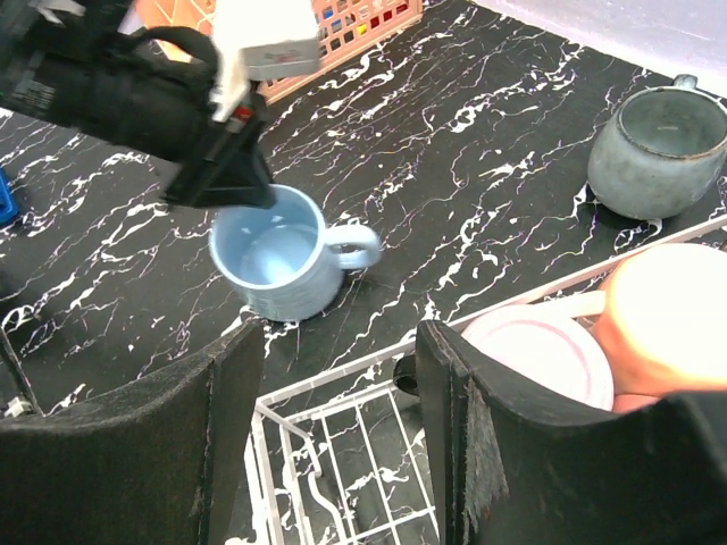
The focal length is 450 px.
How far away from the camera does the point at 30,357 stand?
0.449m

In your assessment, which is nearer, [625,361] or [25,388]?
[625,361]

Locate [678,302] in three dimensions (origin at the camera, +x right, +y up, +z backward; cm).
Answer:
(16.2, -1.3, -22.8)

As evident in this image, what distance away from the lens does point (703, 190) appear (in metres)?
0.353

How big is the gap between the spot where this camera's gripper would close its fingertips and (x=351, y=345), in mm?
249

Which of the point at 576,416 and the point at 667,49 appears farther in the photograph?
the point at 667,49

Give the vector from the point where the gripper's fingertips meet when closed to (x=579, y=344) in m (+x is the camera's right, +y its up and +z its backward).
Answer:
(0.120, -0.018, -0.081)

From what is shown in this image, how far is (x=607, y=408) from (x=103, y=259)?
50.3 cm

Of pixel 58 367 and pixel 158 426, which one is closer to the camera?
pixel 158 426

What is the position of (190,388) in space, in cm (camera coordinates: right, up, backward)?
(-3.3, -2.2, -8.5)

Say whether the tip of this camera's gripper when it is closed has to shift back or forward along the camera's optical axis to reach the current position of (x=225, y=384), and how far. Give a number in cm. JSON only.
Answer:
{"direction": "back", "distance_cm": 4.6}

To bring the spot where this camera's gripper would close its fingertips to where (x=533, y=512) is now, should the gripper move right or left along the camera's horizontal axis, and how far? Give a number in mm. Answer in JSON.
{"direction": "right", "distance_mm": 32}

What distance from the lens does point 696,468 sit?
35 millimetres

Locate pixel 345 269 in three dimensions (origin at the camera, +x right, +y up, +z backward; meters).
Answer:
(-0.018, 0.007, -0.433)

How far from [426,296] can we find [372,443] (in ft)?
0.442

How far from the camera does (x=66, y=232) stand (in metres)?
0.527

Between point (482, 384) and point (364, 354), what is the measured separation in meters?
0.305

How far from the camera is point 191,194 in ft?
1.019

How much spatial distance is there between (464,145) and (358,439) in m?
0.322

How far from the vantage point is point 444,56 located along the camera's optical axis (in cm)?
56.2

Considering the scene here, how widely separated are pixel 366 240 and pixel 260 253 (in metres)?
0.102

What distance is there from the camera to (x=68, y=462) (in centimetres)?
4.8

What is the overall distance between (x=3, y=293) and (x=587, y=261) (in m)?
0.614

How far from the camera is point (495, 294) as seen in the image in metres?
0.394

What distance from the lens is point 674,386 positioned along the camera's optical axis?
8.77 inches

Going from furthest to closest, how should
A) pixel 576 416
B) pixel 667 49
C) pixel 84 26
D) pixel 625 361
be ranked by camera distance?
1. pixel 667 49
2. pixel 625 361
3. pixel 84 26
4. pixel 576 416

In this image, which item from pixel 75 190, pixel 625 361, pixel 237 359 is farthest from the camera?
pixel 75 190
